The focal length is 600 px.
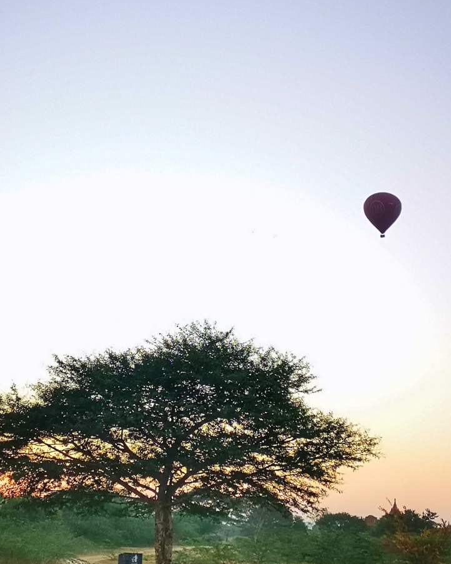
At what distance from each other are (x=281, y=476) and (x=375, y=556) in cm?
875

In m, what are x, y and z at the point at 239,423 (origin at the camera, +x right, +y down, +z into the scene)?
(0.60, 5.95, 25.26)

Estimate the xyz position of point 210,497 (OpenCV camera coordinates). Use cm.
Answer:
(-62, 923, 2569)

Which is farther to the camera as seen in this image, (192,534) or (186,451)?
(192,534)

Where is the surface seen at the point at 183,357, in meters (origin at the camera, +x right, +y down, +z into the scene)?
(-1.78, 3.30, 26.23)

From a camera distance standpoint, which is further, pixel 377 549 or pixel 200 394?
pixel 377 549

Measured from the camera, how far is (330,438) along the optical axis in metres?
25.9

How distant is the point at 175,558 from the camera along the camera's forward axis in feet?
128

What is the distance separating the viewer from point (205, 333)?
27.6m

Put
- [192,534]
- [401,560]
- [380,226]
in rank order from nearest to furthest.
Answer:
[380,226], [401,560], [192,534]

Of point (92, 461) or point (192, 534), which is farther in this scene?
point (192, 534)

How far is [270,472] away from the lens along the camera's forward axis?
25.7 m

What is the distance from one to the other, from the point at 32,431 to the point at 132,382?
4.67 m

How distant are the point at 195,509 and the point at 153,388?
5.79m

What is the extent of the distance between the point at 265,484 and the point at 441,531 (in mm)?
9743

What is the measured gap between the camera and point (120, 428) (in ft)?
82.6

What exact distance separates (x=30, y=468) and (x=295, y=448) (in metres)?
11.1

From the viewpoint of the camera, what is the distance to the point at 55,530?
45632 millimetres

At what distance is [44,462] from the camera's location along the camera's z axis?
83.9ft

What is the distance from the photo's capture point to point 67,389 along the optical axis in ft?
86.6

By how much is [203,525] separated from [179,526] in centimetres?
485

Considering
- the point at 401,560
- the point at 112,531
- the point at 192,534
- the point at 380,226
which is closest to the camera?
the point at 380,226

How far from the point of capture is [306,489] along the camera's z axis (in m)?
26.2
